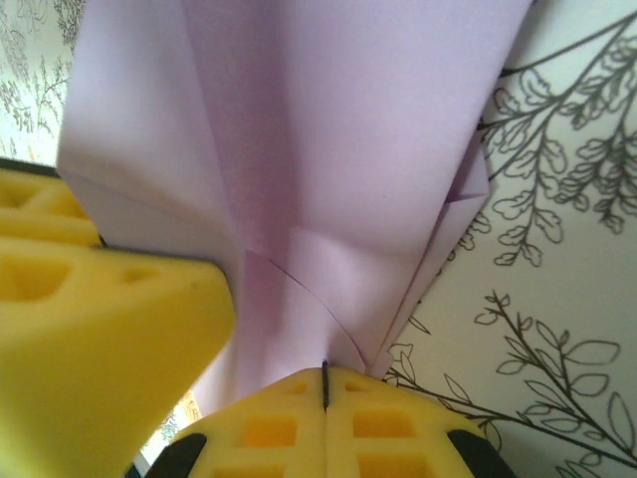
Q: distance camera the spot at (258, 149)
A: 3.0 in
Q: distance camera the spot at (374, 105)
A: 2.3 in
Q: distance camera the spot at (533, 85)
A: 1.9 in
Q: distance camera the spot at (32, 70)
A: 8.9 in
Q: distance camera the spot at (479, 413)
A: 2.6 in
Q: distance camera the spot at (260, 106)
A: 2.9 in
Q: Estimate the camera's range to the spot at (0, 329).
A: 1.7 in
